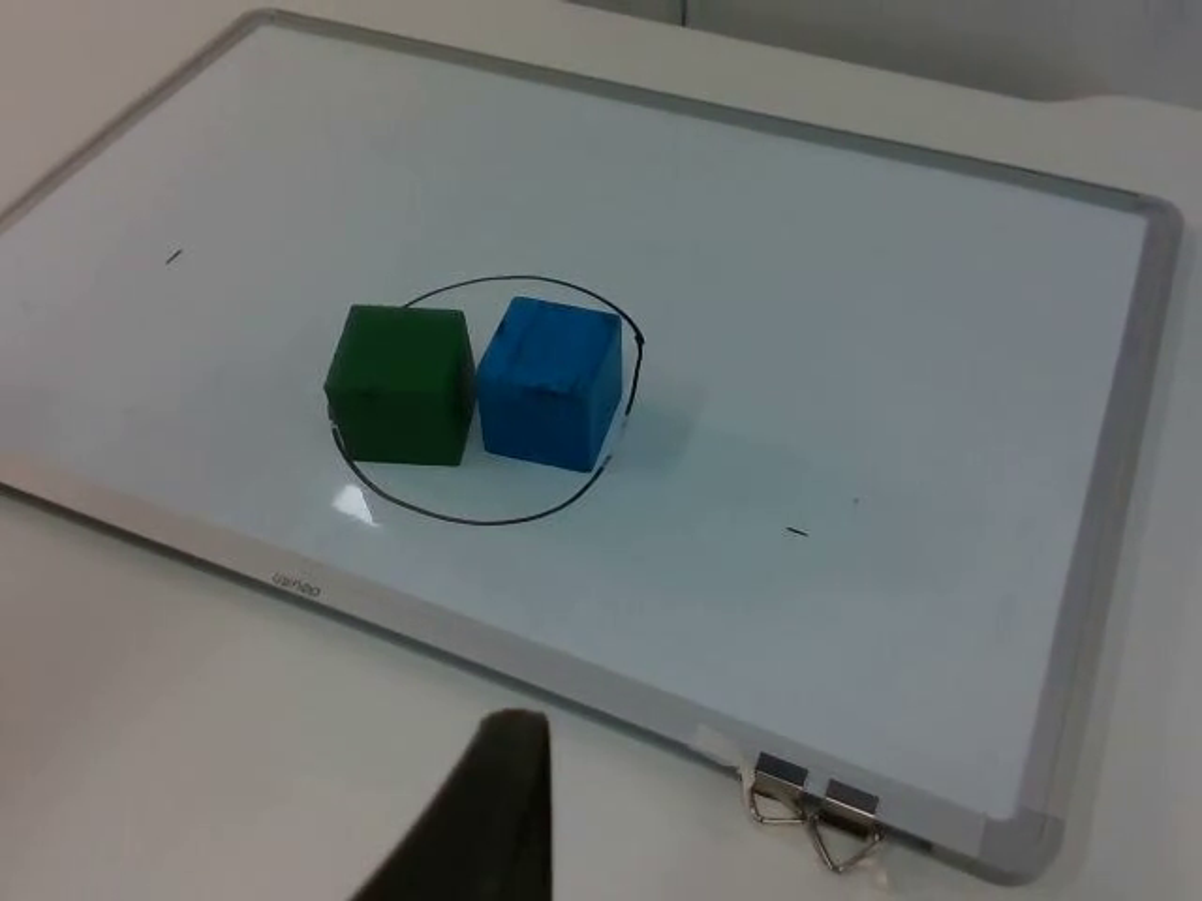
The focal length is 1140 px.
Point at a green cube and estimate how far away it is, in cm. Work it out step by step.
Location: (402, 370)
Endpoints: (396, 463), (404, 311)
Apparent size = √((404 − 396)² + (463 − 311)²) = 152 px
Physical size ≈ 6.6 cm
Distance = focal length × physical size / apparent size = 1140 × 6.6 / 152 = 49.5 cm
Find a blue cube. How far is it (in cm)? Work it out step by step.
Location: (549, 376)
Endpoints: (534, 460), (564, 305)
Apparent size = √((564 − 534)² + (460 − 305)²) = 158 px
Physical size ≈ 6.8 cm
Distance = focal length × physical size / apparent size = 1140 × 6.8 / 158 = 49.1 cm
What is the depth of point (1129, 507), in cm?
48.2
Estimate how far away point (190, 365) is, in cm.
55.3
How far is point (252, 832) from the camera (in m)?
0.402
